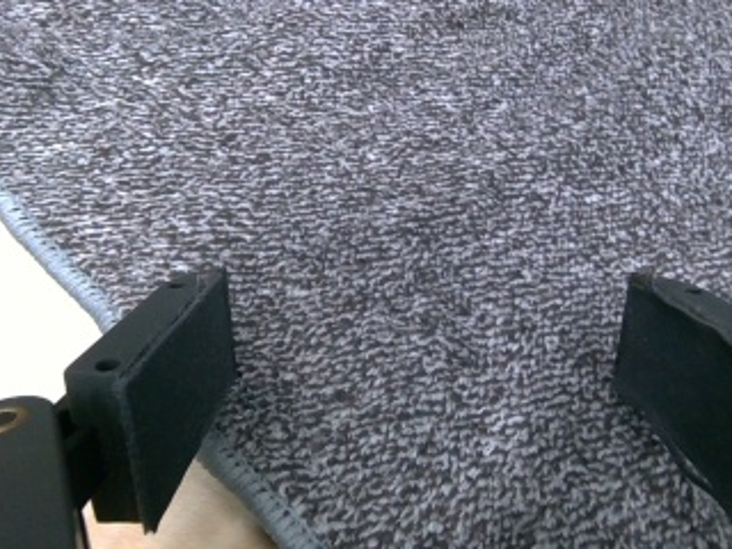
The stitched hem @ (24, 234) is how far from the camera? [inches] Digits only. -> 4.9
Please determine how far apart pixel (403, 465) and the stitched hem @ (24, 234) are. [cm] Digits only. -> 10.7
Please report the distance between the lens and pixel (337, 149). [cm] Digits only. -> 13.9
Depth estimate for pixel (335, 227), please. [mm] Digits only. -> 128
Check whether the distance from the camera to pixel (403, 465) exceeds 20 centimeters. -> no
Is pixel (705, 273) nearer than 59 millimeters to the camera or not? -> no
